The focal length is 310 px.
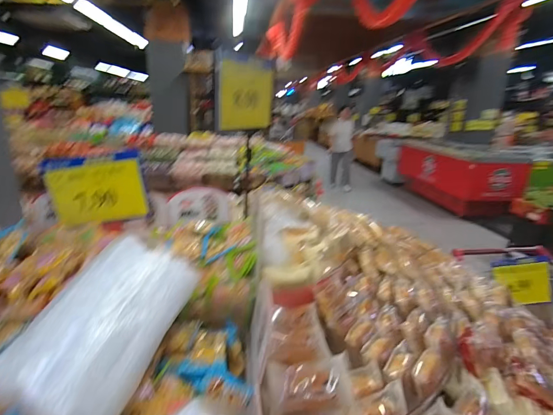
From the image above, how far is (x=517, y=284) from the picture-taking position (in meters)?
1.48

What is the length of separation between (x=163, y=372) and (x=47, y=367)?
0.20 metres

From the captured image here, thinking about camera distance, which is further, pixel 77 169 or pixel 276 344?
pixel 77 169

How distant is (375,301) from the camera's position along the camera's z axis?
0.89 m

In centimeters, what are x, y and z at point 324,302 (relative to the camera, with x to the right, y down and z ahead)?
(11.8, 23.9, 78.6)

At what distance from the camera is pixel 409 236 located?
1535 mm

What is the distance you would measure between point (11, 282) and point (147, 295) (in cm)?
42.4

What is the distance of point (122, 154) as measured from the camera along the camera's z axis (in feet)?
2.90

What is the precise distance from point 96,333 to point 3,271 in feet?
1.50

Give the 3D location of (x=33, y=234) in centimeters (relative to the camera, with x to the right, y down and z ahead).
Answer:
(-67.7, 7.4, 82.3)

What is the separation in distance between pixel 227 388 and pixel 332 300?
1.115ft

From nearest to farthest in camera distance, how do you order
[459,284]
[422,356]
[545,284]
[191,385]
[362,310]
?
[191,385] < [422,356] < [362,310] < [459,284] < [545,284]

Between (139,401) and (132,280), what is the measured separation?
201 mm

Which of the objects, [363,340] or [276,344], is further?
[363,340]

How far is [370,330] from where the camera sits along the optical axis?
2.530 feet

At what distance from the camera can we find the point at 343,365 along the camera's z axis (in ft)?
1.93

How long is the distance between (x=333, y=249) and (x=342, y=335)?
22.1cm

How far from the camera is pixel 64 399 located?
431 millimetres

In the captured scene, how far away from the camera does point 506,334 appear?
2.992 feet

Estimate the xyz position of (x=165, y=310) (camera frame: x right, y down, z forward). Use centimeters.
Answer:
(-20.9, 19.2, 57.0)

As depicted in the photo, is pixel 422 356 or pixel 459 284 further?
pixel 459 284

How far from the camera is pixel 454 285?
1.07m

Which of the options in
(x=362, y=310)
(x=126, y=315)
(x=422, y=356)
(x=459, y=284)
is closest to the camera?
(x=126, y=315)
